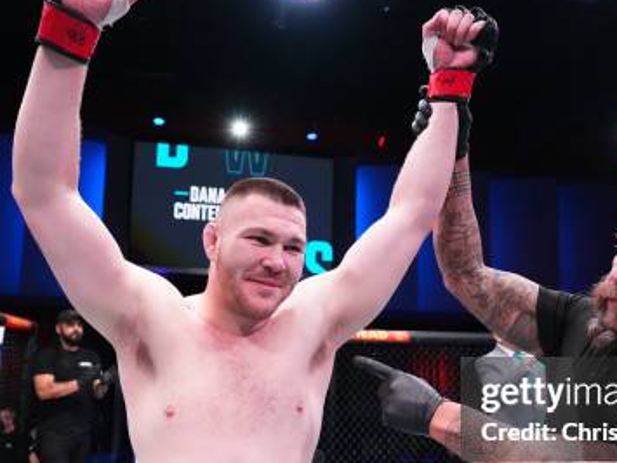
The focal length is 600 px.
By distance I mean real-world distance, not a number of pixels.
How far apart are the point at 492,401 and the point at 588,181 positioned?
28.2ft

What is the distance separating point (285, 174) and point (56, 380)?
4.75 m

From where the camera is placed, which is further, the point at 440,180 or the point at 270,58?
the point at 270,58

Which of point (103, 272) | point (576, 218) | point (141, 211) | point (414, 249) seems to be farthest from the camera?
point (576, 218)

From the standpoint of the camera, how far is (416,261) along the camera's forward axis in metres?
9.43

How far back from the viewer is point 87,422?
494 centimetres

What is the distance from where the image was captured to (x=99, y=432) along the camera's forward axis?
9829 millimetres

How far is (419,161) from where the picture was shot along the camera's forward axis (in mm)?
1816

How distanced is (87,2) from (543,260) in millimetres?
9289

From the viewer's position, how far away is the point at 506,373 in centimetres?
372

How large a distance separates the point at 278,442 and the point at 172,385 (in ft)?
1.03

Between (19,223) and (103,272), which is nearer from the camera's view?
(103,272)

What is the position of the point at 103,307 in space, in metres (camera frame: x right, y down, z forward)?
(-0.50, 0.19, 1.51)

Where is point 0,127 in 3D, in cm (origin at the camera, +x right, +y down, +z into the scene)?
(-433, -143, 910)

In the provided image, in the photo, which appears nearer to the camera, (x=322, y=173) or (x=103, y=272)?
(x=103, y=272)

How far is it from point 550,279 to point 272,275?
349 inches

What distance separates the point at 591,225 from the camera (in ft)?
32.3

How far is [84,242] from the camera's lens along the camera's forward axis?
1415mm

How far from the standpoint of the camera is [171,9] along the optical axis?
834 cm

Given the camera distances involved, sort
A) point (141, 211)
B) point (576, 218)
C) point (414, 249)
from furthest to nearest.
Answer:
point (576, 218) → point (141, 211) → point (414, 249)

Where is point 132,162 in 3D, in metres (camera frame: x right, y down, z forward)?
(-2.39, -0.92, 8.60)

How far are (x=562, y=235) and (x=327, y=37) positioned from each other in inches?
199

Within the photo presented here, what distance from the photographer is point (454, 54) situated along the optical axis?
189 cm
